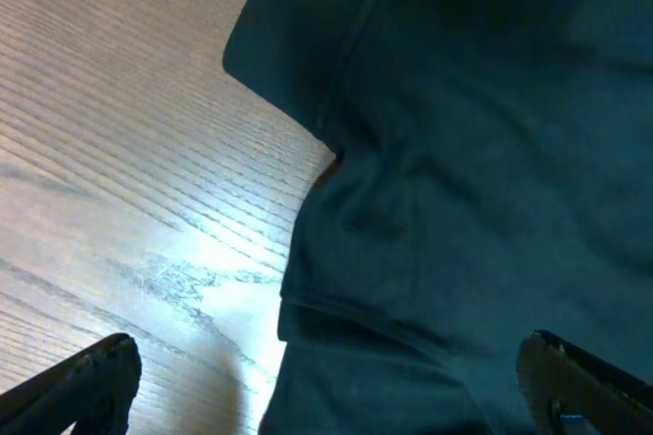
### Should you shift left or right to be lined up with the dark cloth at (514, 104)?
Right

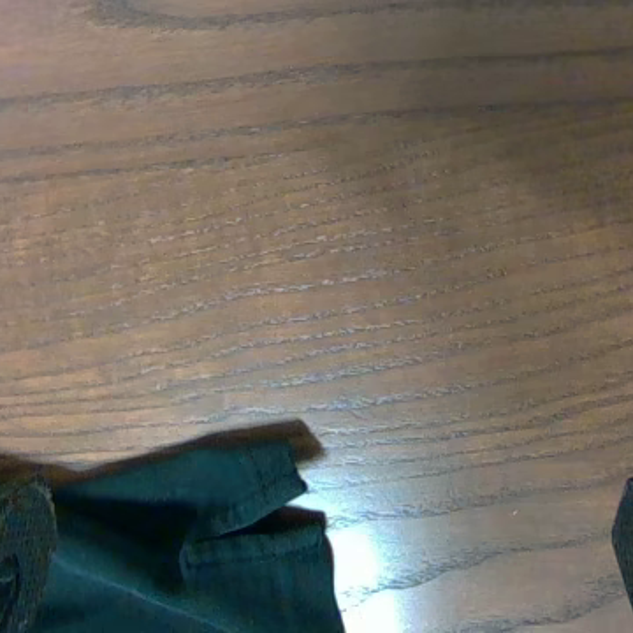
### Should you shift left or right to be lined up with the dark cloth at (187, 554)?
Left

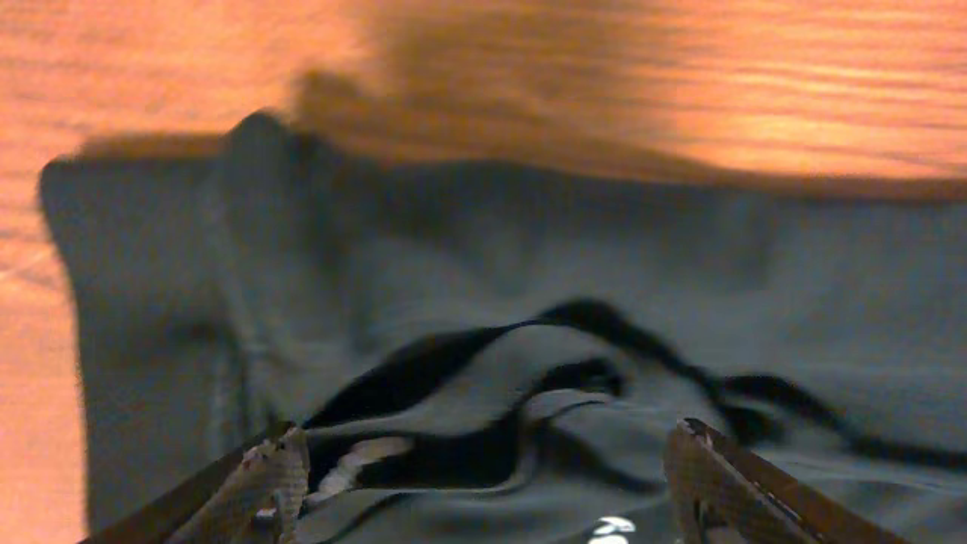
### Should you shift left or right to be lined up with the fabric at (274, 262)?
Left

